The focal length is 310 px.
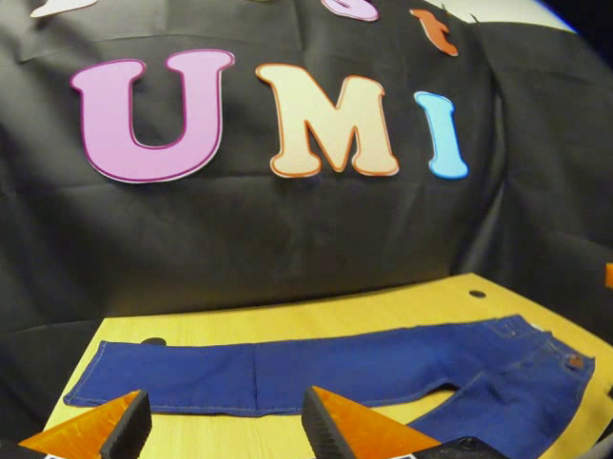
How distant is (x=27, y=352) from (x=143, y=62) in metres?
0.900

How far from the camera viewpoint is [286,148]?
61.7 centimetres

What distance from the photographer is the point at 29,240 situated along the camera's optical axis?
1.642 ft

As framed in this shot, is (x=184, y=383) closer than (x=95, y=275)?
Yes

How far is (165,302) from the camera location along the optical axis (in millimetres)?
603

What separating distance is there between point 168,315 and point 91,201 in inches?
13.46

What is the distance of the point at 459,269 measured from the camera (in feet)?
2.795

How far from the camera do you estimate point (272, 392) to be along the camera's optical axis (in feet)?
1.119

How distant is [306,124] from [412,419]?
61.8 centimetres

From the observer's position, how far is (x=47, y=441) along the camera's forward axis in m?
0.047

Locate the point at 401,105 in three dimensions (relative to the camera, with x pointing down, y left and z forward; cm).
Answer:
(-37.1, -26.6, 71.6)

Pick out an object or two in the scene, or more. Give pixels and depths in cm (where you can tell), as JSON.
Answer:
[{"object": "yellow counter", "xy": [229, 443], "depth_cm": 24.7}, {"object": "waist", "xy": [558, 362]}]

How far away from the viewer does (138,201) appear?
56.9 cm

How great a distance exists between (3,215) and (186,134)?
520mm

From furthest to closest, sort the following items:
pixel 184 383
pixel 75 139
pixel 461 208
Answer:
pixel 461 208 > pixel 75 139 > pixel 184 383

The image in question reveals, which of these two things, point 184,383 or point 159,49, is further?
point 159,49

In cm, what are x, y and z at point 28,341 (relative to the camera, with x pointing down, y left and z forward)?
(31.8, 71.2, 49.0)

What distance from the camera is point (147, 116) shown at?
540 millimetres
